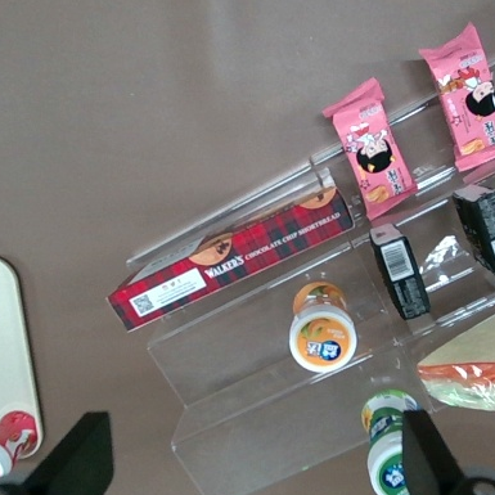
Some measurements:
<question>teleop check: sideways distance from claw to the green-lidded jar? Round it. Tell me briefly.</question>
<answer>0.08 m to the right or so.</answer>
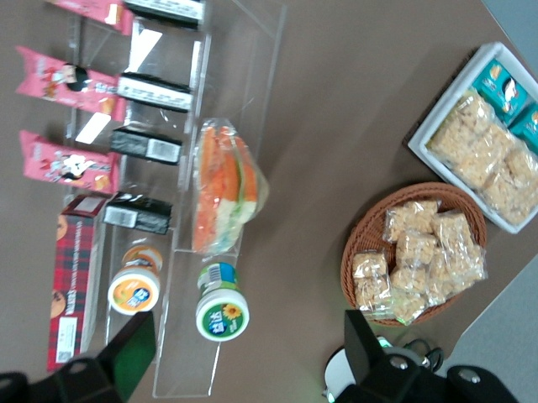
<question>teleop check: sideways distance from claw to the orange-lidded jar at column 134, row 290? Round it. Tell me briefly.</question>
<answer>0.15 m to the left or so.</answer>
